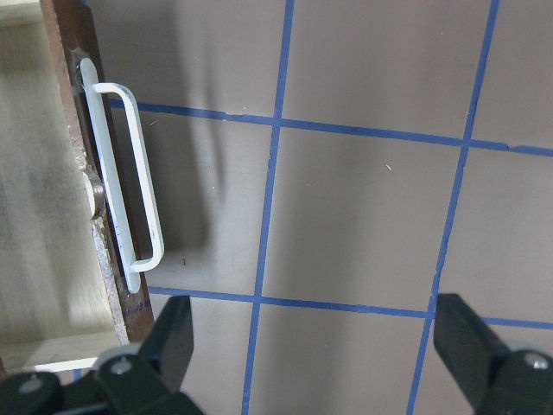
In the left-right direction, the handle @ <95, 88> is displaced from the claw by 6.7 in to the left.
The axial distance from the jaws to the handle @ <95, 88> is 7.7 in.
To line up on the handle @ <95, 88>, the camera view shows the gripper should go up.
